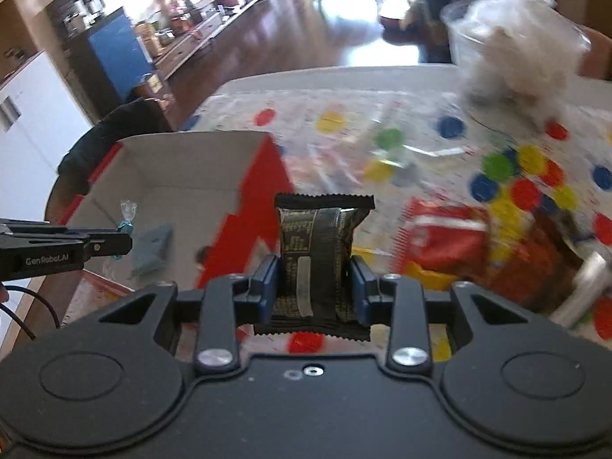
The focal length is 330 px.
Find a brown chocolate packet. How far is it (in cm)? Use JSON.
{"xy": [317, 227], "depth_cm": 12.9}
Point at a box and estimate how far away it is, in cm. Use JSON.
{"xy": [214, 184], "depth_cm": 46.6}
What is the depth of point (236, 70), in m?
2.59
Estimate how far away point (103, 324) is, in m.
0.06
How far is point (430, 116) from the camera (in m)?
0.48
